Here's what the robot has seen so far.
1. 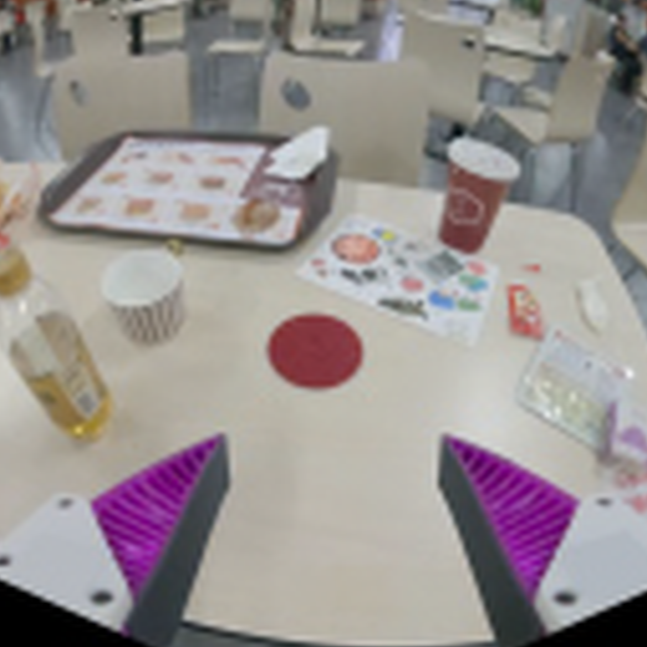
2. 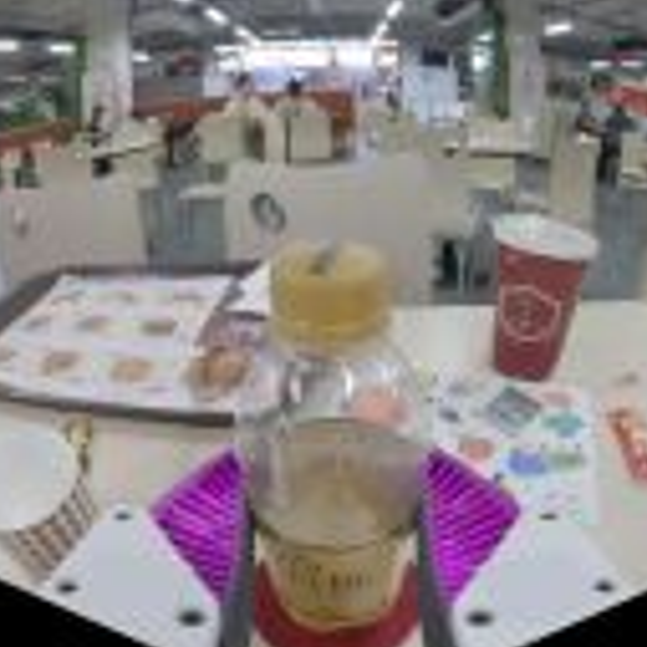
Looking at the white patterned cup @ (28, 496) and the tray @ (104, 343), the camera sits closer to the white patterned cup.
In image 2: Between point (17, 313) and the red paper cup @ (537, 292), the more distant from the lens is point (17, 313).
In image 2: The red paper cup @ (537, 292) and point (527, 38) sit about 664.7 cm from each other.
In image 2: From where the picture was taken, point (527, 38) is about 487.4 cm away.
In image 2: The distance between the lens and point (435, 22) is 630.0 cm.
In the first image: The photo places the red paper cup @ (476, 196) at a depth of 47.7 cm.
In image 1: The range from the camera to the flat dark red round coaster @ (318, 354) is 42.1 cm.
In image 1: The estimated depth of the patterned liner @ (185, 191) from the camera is 59.1 cm.
